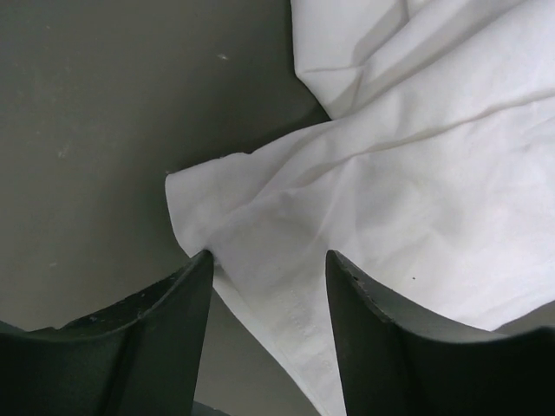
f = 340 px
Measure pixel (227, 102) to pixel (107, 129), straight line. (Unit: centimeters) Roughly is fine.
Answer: Somewhere around 5 cm.
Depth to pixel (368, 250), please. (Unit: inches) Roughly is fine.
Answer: Estimated at 6 in.
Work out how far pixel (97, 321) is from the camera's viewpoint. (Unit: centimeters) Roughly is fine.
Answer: Pixel (97, 321) sits about 7 cm away.
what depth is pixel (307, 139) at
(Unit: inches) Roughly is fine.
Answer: It's about 6 in away.
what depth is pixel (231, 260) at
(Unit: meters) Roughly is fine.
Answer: Estimated at 0.14 m.
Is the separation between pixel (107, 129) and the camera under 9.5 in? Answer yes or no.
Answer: Yes.
